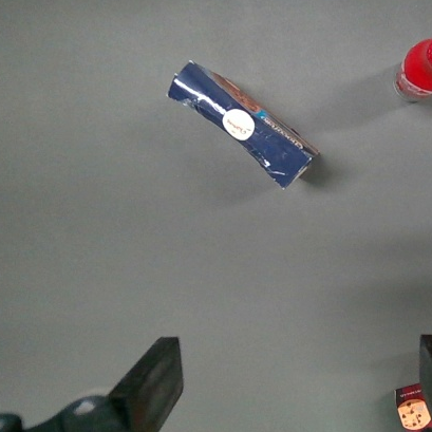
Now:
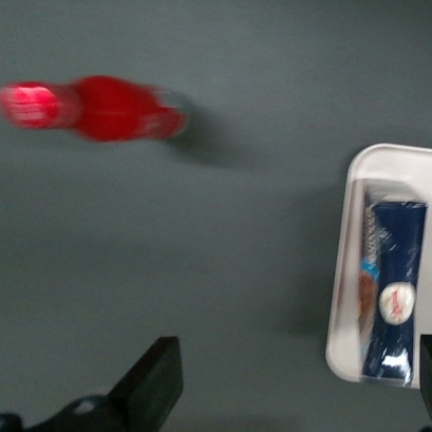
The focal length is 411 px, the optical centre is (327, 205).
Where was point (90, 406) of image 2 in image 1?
on the gripper
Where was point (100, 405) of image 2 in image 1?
on the gripper
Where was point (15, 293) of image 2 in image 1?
out of view
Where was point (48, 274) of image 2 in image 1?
out of view
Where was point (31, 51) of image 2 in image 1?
out of view
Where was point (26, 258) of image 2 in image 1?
out of view
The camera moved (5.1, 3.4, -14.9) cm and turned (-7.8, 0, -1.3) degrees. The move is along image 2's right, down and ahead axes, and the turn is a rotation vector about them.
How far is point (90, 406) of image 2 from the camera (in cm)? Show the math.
Match in image 1: it moves with the camera, so can't triangulate
Estimated depth ≈ 10.3 cm
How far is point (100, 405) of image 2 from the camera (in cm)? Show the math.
Match in image 1: it moves with the camera, so can't triangulate
Estimated depth ≈ 10.4 cm
